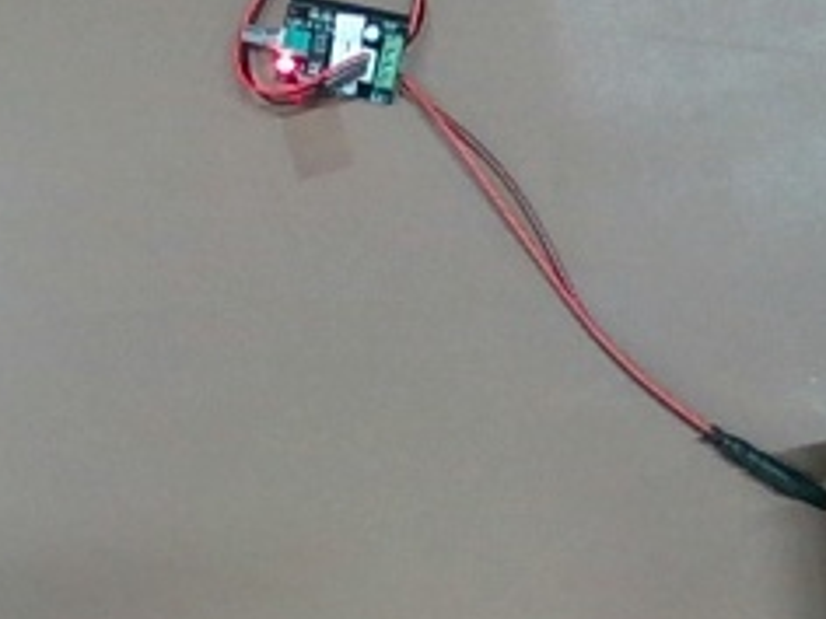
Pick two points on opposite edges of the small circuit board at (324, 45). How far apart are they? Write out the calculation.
True size ≈ 4.9 cm
Edge pixels: (280, 36), (400, 61)
Apparent size = √((400 - 280)² + (61 - 36)²) = 123 px
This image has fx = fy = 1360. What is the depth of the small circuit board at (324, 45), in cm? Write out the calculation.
Depth = focal length · true size / apparent size = 1360 · 4.9 / 123 = 54.2 cm
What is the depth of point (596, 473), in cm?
56.8
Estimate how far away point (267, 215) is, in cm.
56.0
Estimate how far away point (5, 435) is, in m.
0.583
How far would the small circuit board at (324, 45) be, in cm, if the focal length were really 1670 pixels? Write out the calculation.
Depth = focal length · true size / apparent size = 1670 · 4.9 / 123 = 66.5 cm
